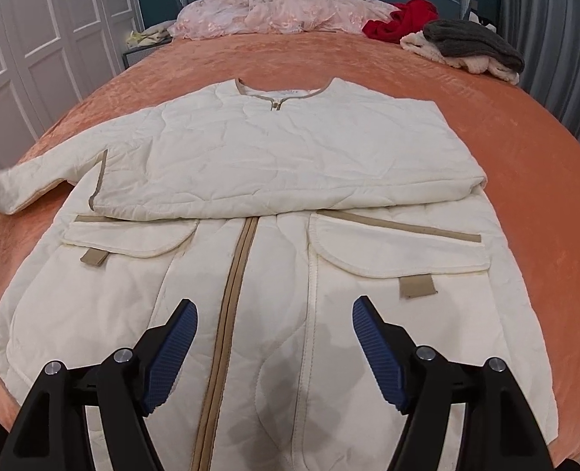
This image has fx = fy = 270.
Let me know the depth of the cream quilted jacket seen at x=273, y=190. Reply in plain English. Maybe 24.8 cm.
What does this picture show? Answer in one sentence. A cream quilted jacket is spread out on a bed with an orange-brown cover, with other fabric items piled at the far end and two dark gripper jaws in the foreground.
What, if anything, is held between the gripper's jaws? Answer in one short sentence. The gripper's jaws are apart and nothing is held between them.
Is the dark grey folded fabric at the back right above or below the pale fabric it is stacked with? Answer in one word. Above
